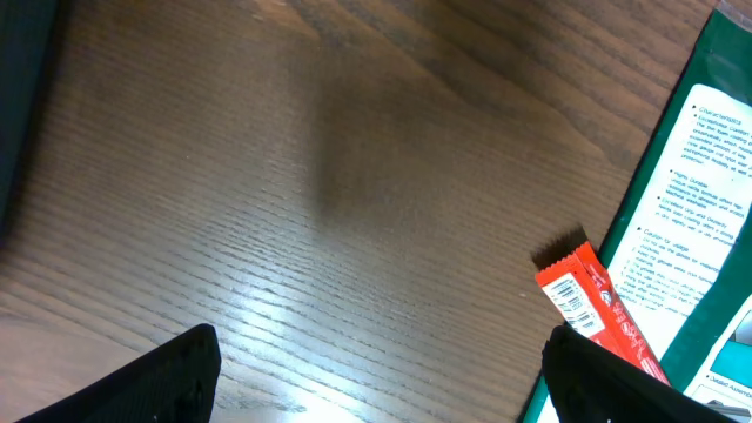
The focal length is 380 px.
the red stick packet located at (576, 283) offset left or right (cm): 9.9 right
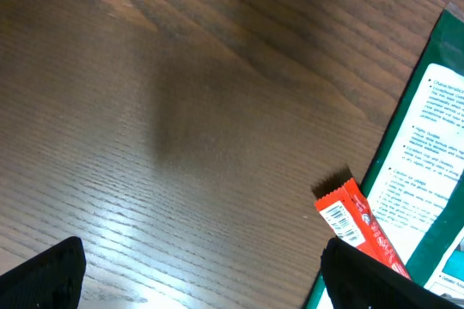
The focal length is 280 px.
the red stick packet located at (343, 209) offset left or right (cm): 9.8 right
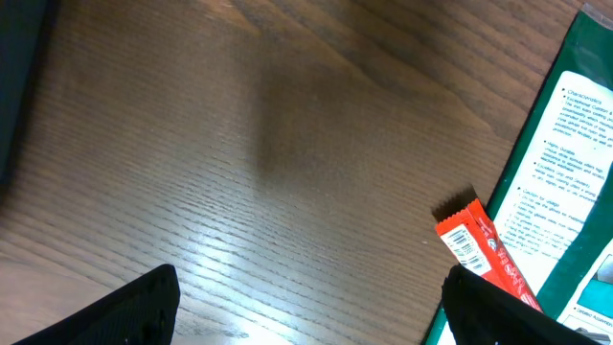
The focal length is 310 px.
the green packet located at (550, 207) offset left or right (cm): 15.3 right
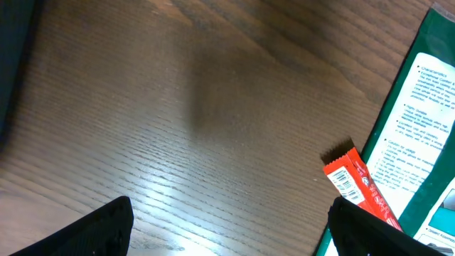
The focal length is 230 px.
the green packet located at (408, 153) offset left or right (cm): 15.3 right
